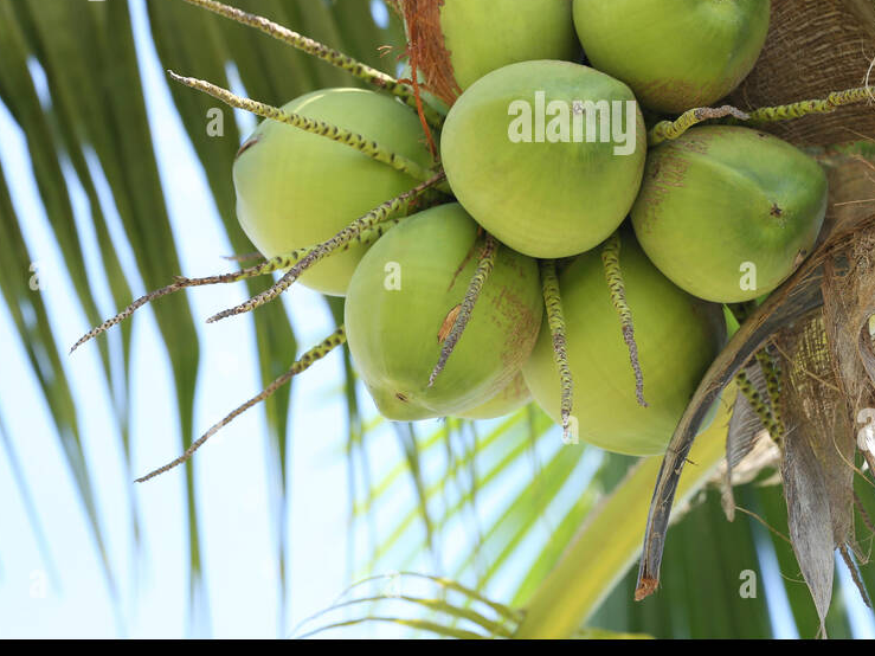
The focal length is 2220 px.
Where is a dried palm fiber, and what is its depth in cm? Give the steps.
Location: (817, 462)
Opposite edges: (808, 320), (819, 622)
Span in pixels = sqrt((819 - 808)^2 + (622 - 320)^2) = 302 px
Real span: about 28.1 cm
Distance from the camera = focal length * real span / span in pixels = 2220 * 28.1 / 302 = 206.6 cm
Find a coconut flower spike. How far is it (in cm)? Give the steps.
Location: (222, 278)
Opposite edges: (70, 346), (393, 223)
Span in pixels = sqrt((393 - 70)^2 + (346 - 223)^2) = 346 px
Real span: about 30.3 cm
Distance from the camera = focal length * real span / span in pixels = 2220 * 30.3 / 346 = 194.4 cm
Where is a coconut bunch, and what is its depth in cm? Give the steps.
Location: (539, 171)
Opposite edges: (95, 330), (766, 29)
Span in pixels = sqrt((766 - 95)^2 + (330 - 29)^2) = 735 px
Real span: about 65.3 cm
Distance from the camera = focal length * real span / span in pixels = 2220 * 65.3 / 735 = 197.2 cm
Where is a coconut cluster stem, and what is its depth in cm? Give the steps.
Location: (306, 126)
Opposite edges: (167, 70), (426, 172)
Span in pixels = sqrt((426 - 167)^2 + (172 - 70)^2) = 278 px
Real span: about 24.9 cm
Distance from the camera = focal length * real span / span in pixels = 2220 * 24.9 / 278 = 198.8 cm
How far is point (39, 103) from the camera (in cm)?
305.6
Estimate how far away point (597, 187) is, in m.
1.883
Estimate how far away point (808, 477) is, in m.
2.055
